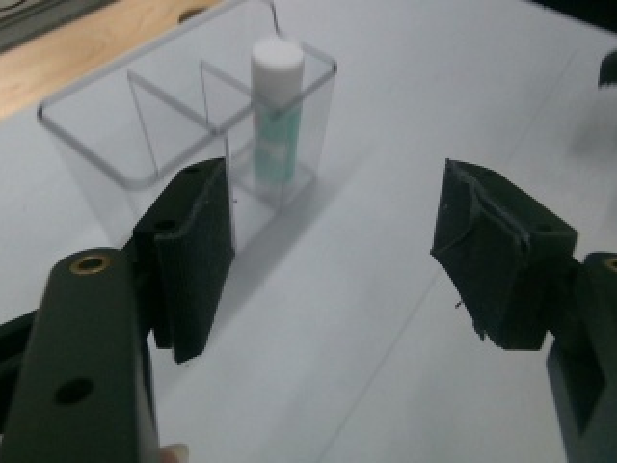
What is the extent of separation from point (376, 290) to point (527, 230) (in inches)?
6.47

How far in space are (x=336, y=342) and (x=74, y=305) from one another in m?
0.169

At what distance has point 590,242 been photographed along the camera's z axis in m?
0.274

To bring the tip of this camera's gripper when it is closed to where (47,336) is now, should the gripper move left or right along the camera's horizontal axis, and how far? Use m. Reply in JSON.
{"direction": "left", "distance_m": 0.042}

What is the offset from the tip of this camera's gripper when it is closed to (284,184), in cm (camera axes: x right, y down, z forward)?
(-1.9, -2.4, 14.2)

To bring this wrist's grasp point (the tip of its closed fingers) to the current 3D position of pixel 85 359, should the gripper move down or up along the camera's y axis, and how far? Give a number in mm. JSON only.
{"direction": "down", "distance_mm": 22}

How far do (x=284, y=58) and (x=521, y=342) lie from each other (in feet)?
0.603

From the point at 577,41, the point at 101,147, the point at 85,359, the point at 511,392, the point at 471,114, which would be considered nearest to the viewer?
the point at 85,359

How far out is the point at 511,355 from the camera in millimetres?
225

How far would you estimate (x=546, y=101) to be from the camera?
0.358m

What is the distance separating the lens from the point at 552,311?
0.082 metres

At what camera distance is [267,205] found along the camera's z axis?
0.251 m

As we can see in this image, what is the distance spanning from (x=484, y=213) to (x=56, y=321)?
0.084 m

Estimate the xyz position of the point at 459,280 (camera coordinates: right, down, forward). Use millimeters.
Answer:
(38, 12, 105)

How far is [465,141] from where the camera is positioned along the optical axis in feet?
1.042

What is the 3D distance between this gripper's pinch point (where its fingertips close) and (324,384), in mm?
128

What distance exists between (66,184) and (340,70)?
22.7 cm

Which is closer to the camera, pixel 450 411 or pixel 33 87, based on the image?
pixel 450 411

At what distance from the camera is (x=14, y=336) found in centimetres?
7.0

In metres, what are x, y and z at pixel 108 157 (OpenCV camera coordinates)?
(-0.094, -0.035, 0.196)

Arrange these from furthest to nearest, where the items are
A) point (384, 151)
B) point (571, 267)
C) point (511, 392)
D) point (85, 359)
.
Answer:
point (384, 151)
point (511, 392)
point (571, 267)
point (85, 359)

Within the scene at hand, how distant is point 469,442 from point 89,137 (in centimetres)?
22.5

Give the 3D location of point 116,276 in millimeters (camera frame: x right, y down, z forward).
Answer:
(-34, 8, 73)

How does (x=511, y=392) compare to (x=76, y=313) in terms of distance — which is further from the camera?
(x=511, y=392)

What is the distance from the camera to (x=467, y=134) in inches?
12.70

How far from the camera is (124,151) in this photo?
0.201 metres
